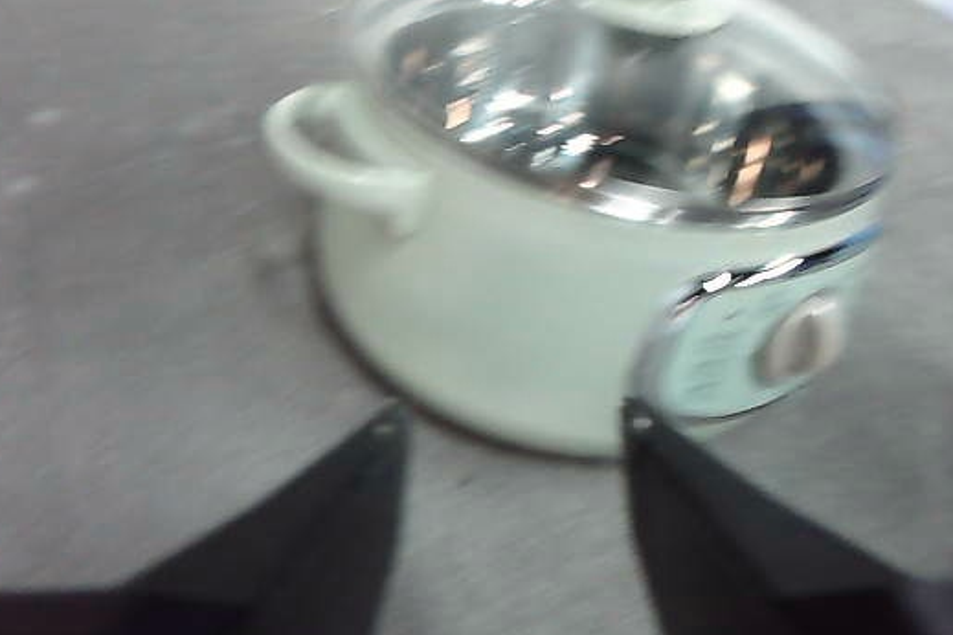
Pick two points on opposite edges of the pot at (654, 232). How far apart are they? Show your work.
Actual span ≈ 26.2 cm
Opposite edges: (318, 257), (889, 112)
Apparent span = √((889 − 318)² + (257 − 112)²) = 589 px
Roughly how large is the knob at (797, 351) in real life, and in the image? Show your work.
Actual span ≈ 3.8 cm
Opposite edges: (767, 383), (839, 310)
Apparent span = √((839 − 767)² + (383 − 310)²) = 103 px
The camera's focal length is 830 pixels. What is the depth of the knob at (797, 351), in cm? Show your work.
Distance = focal length × actual span / apparent span = 830 × 3.8 / 103 = 30.6 cm
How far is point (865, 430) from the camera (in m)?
0.409
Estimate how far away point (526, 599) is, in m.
0.307
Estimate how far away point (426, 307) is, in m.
0.317
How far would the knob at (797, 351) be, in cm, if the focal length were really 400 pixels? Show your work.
Distance = focal length × actual span / apparent span = 400 × 3.8 / 103 = 14.8 cm
